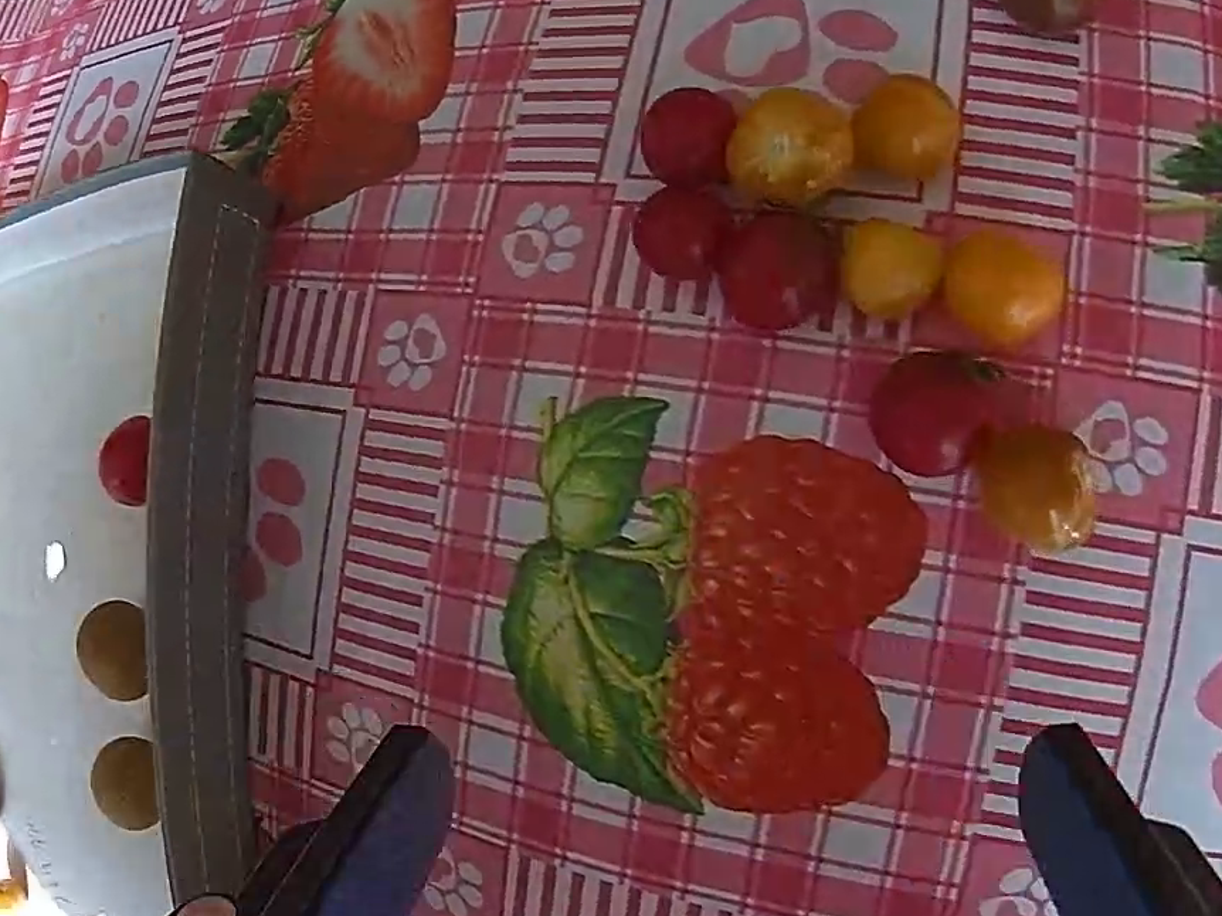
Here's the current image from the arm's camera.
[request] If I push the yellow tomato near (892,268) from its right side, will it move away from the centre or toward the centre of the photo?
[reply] toward the centre
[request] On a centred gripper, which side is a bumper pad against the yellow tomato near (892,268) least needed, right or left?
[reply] left
